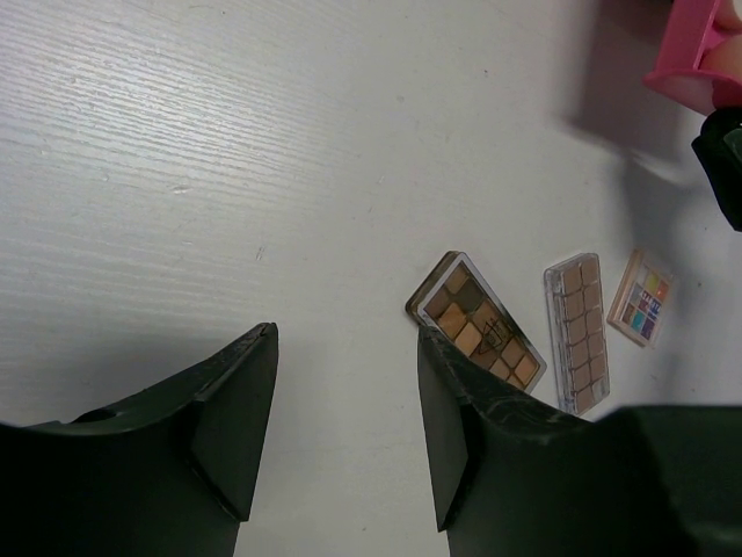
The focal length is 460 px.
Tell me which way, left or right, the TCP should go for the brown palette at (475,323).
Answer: right
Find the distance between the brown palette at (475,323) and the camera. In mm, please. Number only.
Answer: 310
